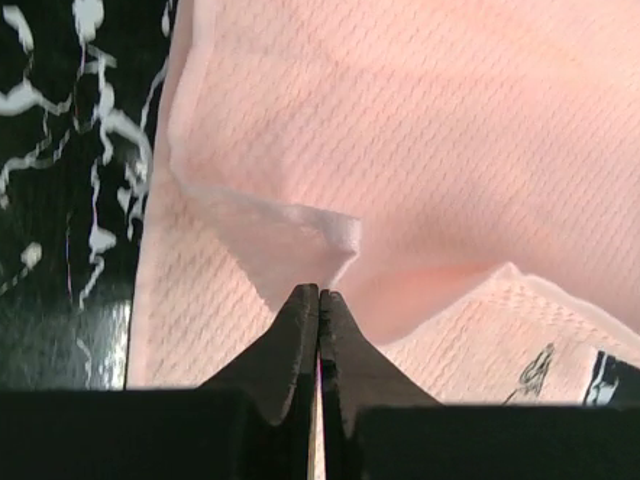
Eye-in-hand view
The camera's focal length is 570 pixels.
Query: If I'm looking through this camera, how far away is point column 355, row 211? Round it.
Result: Approximately 0.22 m.
Query: Measure the straight-line distance from point column 587, row 386 to point column 355, row 211. Round it.
Result: They're about 0.19 m apart.
Query: Give the depth of point column 507, row 171 relative to the camera. Round it.
Result: Estimated at 0.25 m.
Query: is point column 411, row 323 behind point column 587, row 386 depth-wise
Write 1 for yes and 0 for no.
Result: 0
Query: I want to know how far point column 527, row 91 is from point column 423, row 227. Round it.
Result: About 0.08 m apart.
Query: I'm trying to figure out how much farther back point column 423, row 227 is than point column 248, row 363. Any idea? Round it.
Result: by 0.14 m
Query: Camera-to-point column 527, row 91 range? Round it.
Result: Looks like 0.24 m.
